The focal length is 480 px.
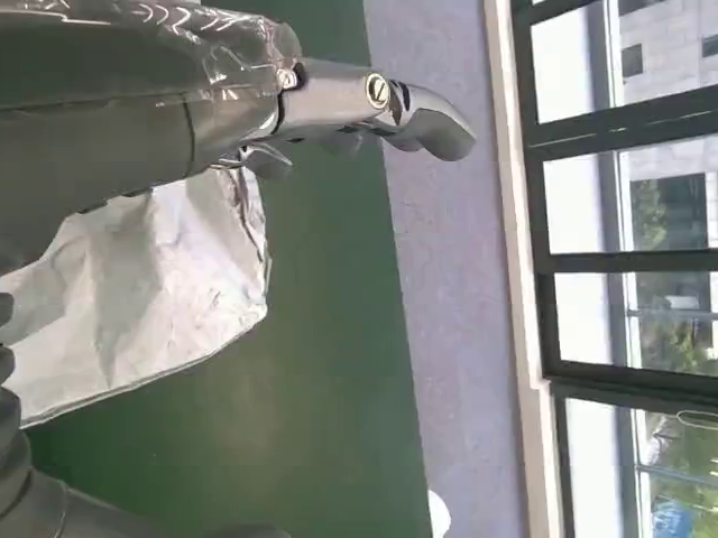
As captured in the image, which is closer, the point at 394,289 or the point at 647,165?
the point at 394,289

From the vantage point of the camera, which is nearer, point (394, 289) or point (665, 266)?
point (394, 289)

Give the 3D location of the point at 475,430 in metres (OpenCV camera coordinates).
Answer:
(0.500, 0.702, 2.087)

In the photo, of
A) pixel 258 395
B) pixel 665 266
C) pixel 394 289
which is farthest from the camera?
pixel 665 266

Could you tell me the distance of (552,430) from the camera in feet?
8.126

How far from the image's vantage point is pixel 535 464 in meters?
2.414

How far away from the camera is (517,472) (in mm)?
2381

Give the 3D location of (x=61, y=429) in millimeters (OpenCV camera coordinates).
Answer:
(-207, 112, 323)

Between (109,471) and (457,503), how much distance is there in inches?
75.09

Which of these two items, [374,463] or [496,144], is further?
[496,144]

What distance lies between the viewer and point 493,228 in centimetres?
228.4

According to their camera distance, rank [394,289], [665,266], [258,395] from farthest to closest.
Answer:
[665,266]
[394,289]
[258,395]

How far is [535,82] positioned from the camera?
241.4 cm

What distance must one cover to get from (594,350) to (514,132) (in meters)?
1.162

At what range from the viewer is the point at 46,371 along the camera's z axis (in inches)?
8.36

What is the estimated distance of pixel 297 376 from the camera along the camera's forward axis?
1.618ft

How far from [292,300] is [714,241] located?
2266 mm

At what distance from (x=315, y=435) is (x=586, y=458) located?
2552 millimetres

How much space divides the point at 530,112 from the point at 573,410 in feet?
5.130

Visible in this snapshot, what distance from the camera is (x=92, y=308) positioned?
223mm

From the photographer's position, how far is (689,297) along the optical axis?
217.9 centimetres

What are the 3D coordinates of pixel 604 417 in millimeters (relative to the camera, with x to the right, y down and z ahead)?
(1292, 786, 2558)

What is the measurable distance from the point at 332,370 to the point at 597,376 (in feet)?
7.501
